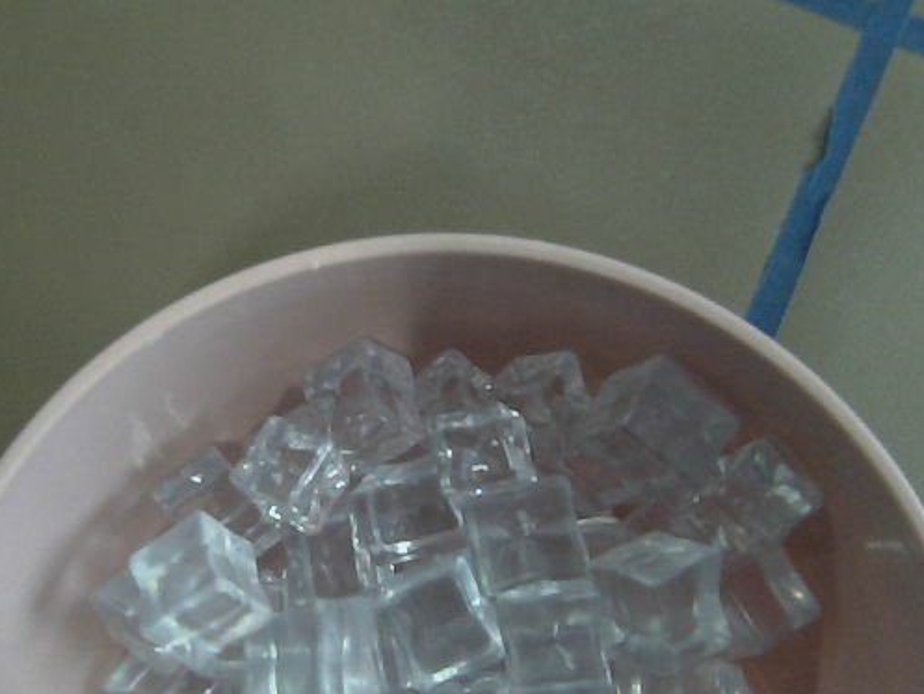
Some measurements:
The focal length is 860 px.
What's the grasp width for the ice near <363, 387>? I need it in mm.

24 mm

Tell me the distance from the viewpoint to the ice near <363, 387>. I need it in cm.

It's 20.7 cm away.

